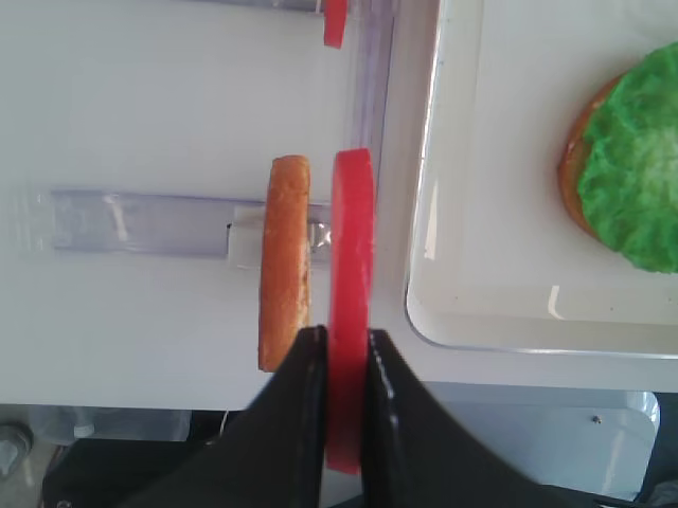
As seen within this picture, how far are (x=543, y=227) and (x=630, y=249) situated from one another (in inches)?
1.71

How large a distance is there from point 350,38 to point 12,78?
0.17 m

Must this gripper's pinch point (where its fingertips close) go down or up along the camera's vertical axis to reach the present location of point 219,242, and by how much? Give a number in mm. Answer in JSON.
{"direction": "up", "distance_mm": 21}

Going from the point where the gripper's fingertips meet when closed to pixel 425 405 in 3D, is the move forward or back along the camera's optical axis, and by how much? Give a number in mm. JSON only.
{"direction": "back", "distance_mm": 38}

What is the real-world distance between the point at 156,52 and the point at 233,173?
0.07 metres

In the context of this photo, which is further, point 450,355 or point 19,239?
point 450,355

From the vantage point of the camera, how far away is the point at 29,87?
0.25 meters

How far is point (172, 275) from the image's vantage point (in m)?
0.28

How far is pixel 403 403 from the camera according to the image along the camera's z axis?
84 millimetres

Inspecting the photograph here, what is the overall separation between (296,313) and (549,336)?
6.80 inches

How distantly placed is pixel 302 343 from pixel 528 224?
216 mm

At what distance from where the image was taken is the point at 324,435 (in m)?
0.10

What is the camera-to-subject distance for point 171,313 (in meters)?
0.29

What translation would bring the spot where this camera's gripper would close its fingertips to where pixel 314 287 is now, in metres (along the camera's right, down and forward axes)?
(-0.016, 0.004, 0.167)

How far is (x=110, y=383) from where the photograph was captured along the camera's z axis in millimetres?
295

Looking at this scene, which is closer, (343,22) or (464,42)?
(343,22)

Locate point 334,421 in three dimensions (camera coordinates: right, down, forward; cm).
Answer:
(-0.1, 3.6, 9.7)

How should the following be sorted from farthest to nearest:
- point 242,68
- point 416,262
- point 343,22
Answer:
point 416,262, point 242,68, point 343,22

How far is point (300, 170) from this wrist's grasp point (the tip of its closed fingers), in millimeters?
98

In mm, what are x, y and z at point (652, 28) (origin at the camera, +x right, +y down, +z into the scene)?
(159, -103, 267)

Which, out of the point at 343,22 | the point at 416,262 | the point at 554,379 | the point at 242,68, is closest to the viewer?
the point at 343,22

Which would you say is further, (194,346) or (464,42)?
(194,346)

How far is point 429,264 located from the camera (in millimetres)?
291

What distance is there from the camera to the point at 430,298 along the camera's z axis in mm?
297

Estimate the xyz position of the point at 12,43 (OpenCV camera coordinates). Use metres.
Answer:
(-0.156, -0.089, 0.249)

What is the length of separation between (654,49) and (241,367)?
0.28 meters

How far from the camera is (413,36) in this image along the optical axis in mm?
260
